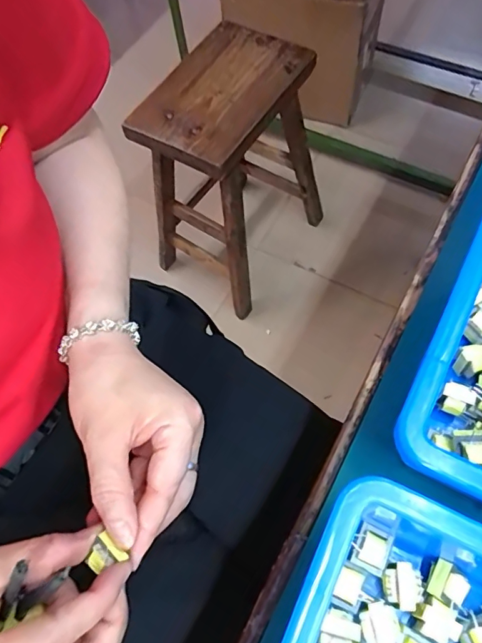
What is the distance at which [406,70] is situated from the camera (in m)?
1.413

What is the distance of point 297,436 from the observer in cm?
42.4

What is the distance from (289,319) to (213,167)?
45.7 centimetres

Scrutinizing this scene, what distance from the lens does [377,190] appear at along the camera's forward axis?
1.235m

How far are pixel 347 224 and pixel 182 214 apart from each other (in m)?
0.439

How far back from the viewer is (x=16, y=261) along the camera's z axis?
240 mm

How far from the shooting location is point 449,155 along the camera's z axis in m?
1.303

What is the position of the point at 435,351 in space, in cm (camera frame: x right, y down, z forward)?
(9.1, 1.4, 21.4)

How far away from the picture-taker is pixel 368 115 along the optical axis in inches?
53.45

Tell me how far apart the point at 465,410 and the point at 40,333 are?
23.7 cm

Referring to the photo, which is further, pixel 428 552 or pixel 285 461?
pixel 285 461

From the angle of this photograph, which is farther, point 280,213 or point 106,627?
point 280,213

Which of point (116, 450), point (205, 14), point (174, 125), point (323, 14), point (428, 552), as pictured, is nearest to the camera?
point (428, 552)

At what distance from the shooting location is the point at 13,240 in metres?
0.238

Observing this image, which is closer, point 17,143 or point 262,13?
point 17,143

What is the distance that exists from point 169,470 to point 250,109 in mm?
691

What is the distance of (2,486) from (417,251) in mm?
1061

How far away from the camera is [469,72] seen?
1.298m

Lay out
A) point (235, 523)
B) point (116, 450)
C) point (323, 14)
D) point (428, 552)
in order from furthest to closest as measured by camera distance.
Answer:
1. point (323, 14)
2. point (235, 523)
3. point (116, 450)
4. point (428, 552)

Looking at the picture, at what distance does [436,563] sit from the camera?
0.697 ft

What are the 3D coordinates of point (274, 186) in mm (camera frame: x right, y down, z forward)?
(84, -339, 1175)

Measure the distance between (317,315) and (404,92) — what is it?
82.8cm

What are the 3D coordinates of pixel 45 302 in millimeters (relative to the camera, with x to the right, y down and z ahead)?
(-107, -10, 258)
